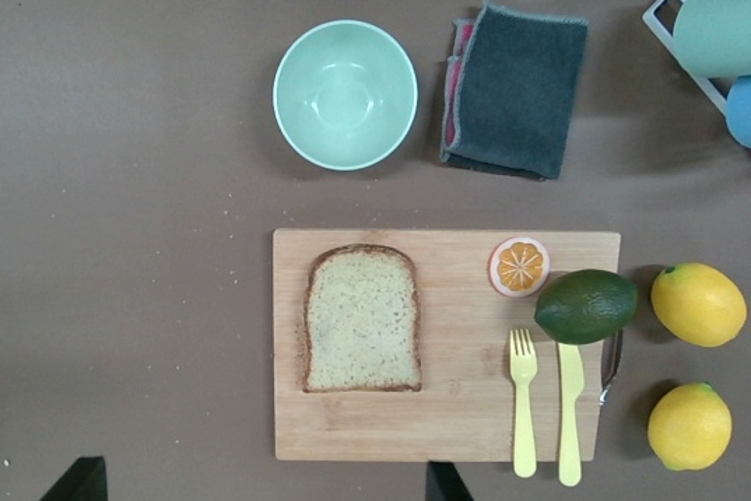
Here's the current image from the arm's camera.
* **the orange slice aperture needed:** 6 centimeters
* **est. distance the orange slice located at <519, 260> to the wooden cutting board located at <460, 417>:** 17 centimeters
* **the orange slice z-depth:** 51 centimeters
